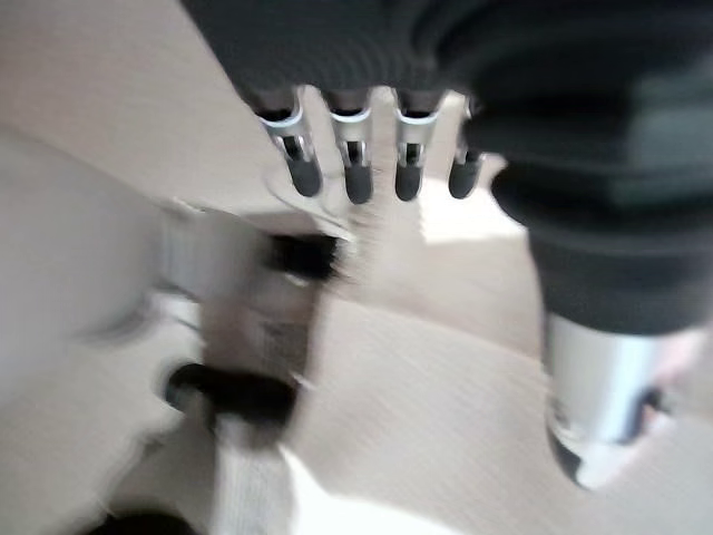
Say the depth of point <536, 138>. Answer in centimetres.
6.1cm
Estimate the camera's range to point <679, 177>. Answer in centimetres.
7.2cm
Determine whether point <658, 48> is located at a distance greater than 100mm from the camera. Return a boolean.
false
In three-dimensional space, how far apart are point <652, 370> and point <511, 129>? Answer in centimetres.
11.6cm
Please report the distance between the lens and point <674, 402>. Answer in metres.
0.143m
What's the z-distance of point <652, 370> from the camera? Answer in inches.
5.0in
